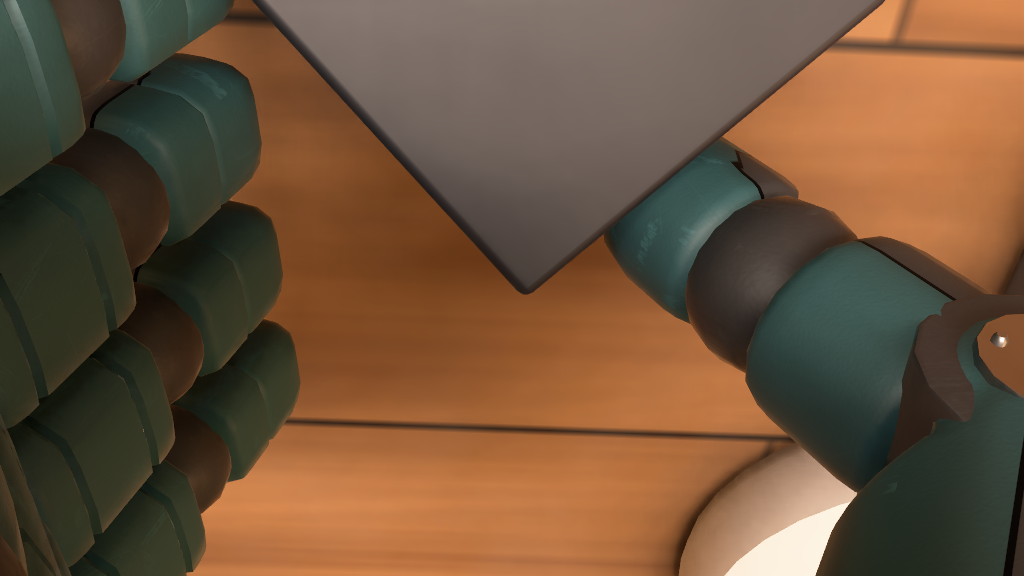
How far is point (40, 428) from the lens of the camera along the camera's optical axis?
129 millimetres

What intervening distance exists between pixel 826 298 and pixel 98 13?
4.01 inches

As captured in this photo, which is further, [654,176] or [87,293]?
[654,176]

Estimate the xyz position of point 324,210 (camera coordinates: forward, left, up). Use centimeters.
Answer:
(22.7, 4.5, 1.8)

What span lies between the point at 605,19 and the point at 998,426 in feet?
0.255

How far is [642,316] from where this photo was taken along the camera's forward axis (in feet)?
0.809

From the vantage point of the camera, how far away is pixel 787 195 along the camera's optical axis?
0.492ft

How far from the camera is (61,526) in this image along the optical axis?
0.131m

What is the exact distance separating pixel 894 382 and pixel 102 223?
10.5 centimetres

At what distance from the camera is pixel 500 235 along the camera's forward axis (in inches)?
5.99

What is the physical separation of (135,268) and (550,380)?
12.9 cm

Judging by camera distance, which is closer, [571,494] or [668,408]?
[668,408]

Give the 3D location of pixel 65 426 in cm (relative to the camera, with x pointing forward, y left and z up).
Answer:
(13.0, 6.1, -1.9)

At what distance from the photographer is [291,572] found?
1.036 ft

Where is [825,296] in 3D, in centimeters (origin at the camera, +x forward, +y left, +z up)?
(13.0, -4.3, -0.1)

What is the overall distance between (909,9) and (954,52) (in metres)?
0.015

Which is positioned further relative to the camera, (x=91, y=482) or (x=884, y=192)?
(x=884, y=192)

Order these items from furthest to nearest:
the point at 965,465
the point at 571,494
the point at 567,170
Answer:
1. the point at 571,494
2. the point at 567,170
3. the point at 965,465

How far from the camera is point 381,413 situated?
0.883ft

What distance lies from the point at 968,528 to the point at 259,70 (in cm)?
16.4

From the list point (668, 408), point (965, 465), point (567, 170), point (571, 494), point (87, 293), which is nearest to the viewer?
point (965, 465)

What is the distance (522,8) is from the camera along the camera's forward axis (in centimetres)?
14.0

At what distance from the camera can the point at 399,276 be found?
23.9 centimetres
